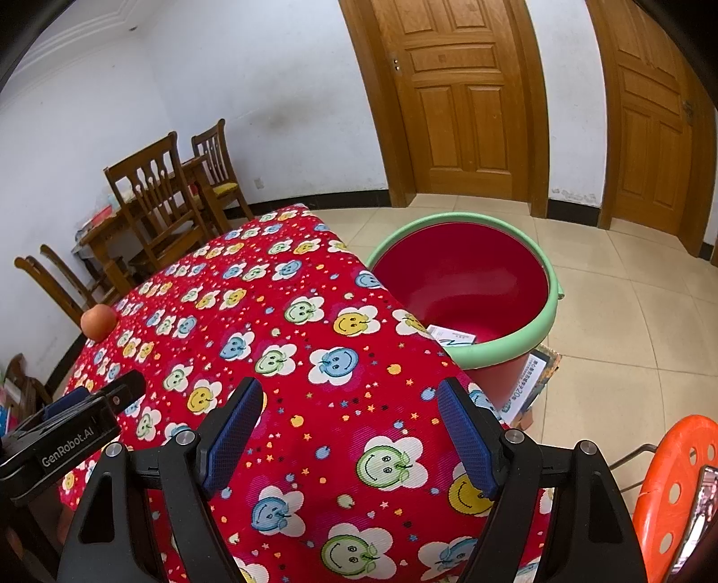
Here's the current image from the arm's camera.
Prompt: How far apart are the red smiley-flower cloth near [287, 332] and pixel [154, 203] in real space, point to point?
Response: Around 124 cm.

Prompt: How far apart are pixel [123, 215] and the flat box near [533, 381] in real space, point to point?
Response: Around 152 cm.

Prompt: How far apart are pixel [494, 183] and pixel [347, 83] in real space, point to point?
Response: Around 109 cm.

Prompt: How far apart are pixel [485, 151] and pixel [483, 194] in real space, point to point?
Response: Around 29 cm.

